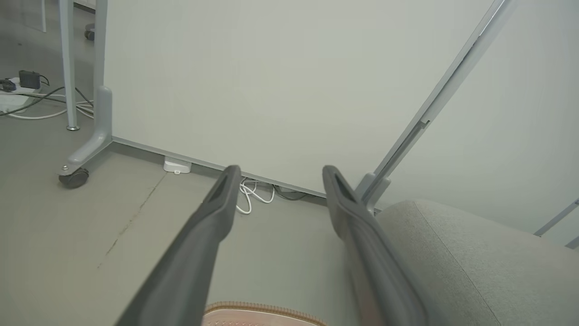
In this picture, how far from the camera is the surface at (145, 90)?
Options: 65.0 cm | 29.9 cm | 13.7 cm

65.0 cm

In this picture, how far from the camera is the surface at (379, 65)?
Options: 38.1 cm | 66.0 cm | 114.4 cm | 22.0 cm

66.0 cm

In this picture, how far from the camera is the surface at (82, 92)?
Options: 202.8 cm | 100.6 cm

100.6 cm

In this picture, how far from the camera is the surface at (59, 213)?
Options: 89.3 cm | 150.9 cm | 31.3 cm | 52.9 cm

52.9 cm

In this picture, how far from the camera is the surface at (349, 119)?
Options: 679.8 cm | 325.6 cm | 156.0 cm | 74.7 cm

74.7 cm

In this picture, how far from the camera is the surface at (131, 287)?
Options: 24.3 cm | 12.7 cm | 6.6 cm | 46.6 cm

46.6 cm

